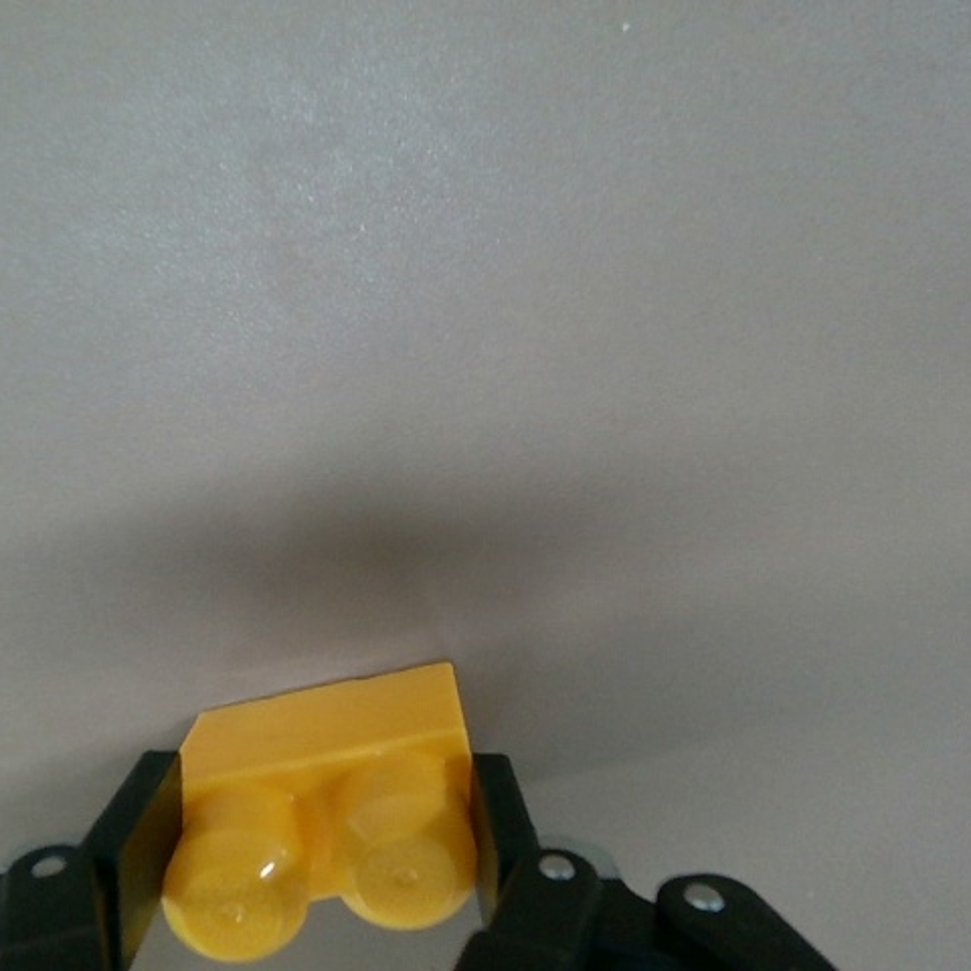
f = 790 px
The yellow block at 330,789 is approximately 5 centimeters in width.
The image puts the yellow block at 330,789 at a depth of 15 centimeters.
